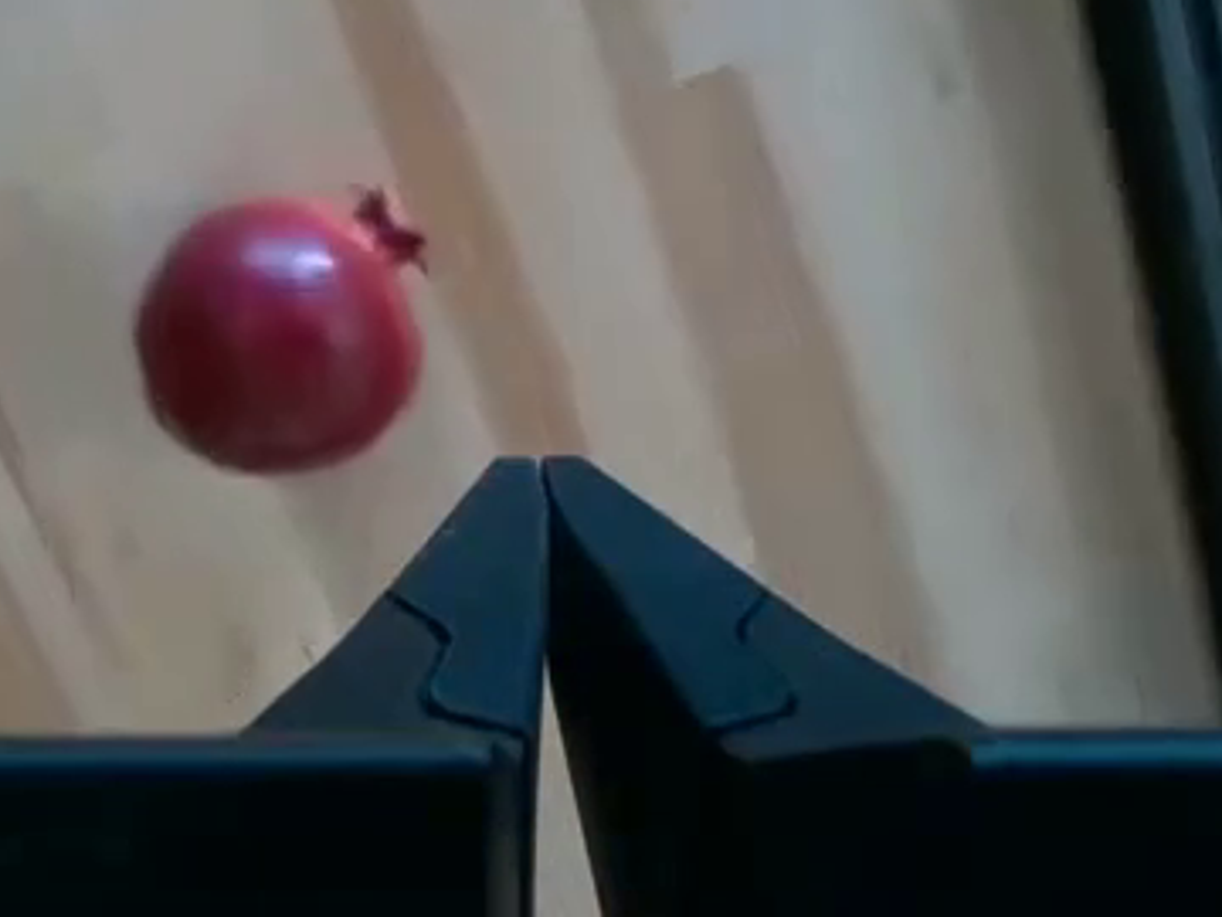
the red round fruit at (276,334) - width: 5.1 cm
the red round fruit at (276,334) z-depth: 18.7 cm
